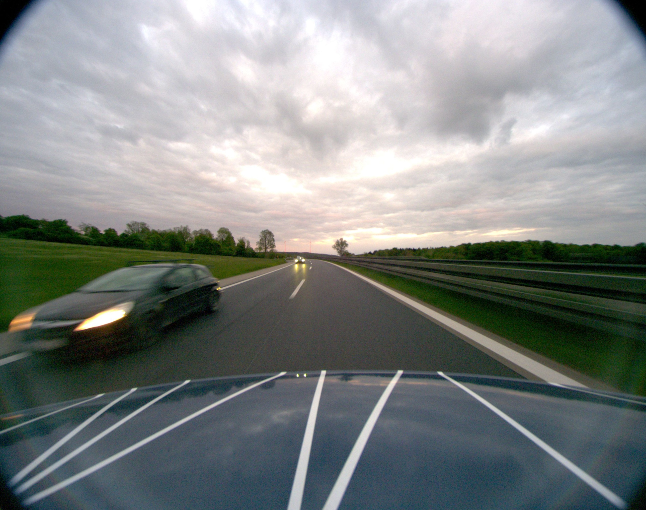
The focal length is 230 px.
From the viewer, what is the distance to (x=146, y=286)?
19.3 feet

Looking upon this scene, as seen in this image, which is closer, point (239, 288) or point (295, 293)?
point (295, 293)

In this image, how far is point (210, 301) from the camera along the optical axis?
606 cm

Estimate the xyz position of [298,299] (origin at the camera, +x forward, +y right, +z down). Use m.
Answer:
(8.77, -1.00, 1.61)

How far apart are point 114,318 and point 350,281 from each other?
1137cm

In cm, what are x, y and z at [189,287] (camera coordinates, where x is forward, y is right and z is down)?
(624, -370, 84)

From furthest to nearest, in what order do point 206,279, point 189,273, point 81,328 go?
point 206,279 → point 189,273 → point 81,328

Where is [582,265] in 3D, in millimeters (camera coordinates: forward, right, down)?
(14827, 16873, 521)

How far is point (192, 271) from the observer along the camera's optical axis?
5.85 m

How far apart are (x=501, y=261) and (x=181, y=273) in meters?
25.7

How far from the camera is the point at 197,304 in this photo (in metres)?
5.60

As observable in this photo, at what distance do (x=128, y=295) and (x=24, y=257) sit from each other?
41.1 meters

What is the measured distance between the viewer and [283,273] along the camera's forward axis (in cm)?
2240

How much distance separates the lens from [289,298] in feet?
29.7

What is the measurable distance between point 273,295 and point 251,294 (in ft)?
3.66

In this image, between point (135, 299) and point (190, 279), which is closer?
point (135, 299)

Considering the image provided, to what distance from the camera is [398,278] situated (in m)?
10.8

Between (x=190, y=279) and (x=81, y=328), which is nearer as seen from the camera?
(x=81, y=328)

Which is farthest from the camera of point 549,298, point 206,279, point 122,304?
point 549,298

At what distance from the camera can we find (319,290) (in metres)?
10.9

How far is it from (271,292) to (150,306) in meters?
6.35

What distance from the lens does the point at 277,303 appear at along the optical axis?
26.8ft

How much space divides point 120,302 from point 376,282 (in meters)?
11.2
